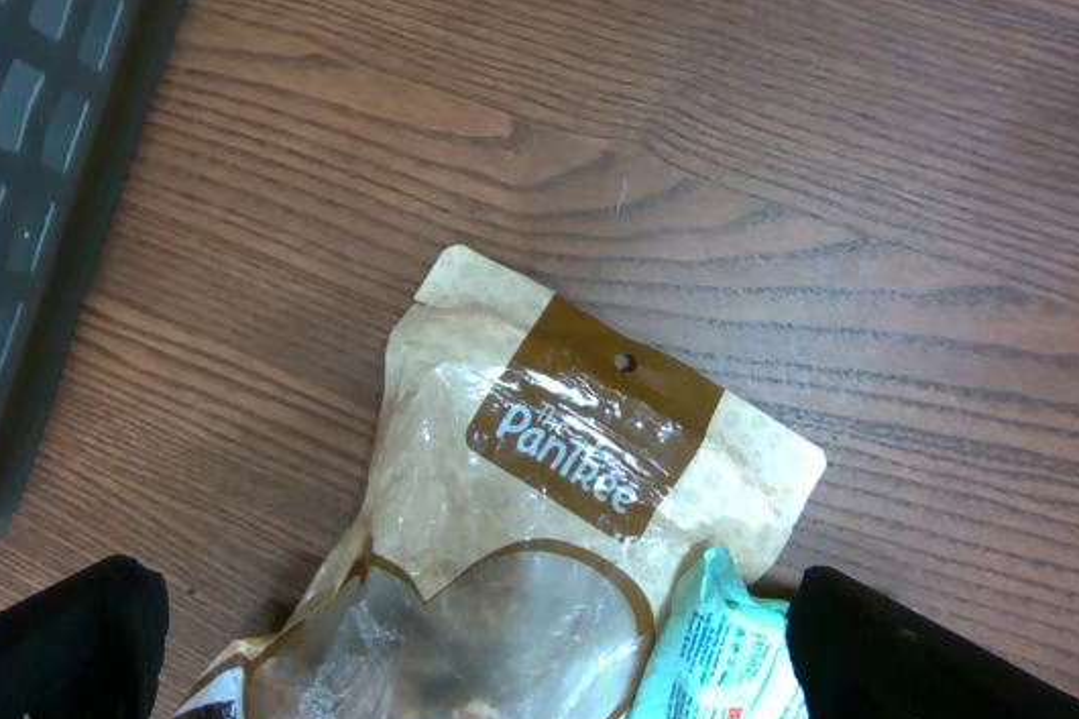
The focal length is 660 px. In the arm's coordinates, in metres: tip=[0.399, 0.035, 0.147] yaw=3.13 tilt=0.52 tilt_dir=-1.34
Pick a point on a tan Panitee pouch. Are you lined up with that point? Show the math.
Tan Panitee pouch: at (575, 463)
Spot straight below the gripper: (518, 479)
Gap right in the picture: about 0.019 m
Gap up in the picture: about 0.006 m
Picture right, in the arm's axes = (cos(yaw), sin(yaw)) = (cos(3.13), sin(3.13)) = (-1.000, 0.012)
Picture up, in the arm's axes = (-sin(yaw), cos(yaw)) = (-0.012, -1.000)
Move = gap right * picture right + gap up * picture up = 0.019 * (-1.000, 0.012) + 0.006 * (-0.012, -1.000) = (-0.019, -0.006) m
Target = tip + move = (0.399, 0.035) + (-0.019, -0.006) = (0.380, 0.029) m
Length of the move = sqrt((-0.019)^2 + (-0.006)^2) = 0.01992 m
Lined up (within 0.02 m)? 0.01992 < 0.02, so yes
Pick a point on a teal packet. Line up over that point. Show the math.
Teal packet: at (719, 679)
Spot straight below the gripper: (518, 479)
Gap right in the picture: about 0.064 m
Gap up in the picture: about -0.059 m
Picture right, in the arm's axes = (cos(yaw), sin(yaw)) = (cos(3.13), sin(3.13)) = (-1.000, 0.012)
Picture up, in the arm's axes = (-sin(yaw), cos(yaw)) = (-0.012, -1.000)
Move = gap right * picture right + gap up * picture up = 0.064 * (-1.000, 0.012) + (-0.059) * (-0.012, -1.000) = (-0.063, 0.060) m
Target = tip + move = (0.399, 0.035) + (-0.063, 0.060) = (0.336, 0.095) m
Length of the move = sqrt((-0.063)^2 + 0.060^2) = 0.087 m
Lined up before the move (within 0.02 m)? 0.087 >= 0.02, so no
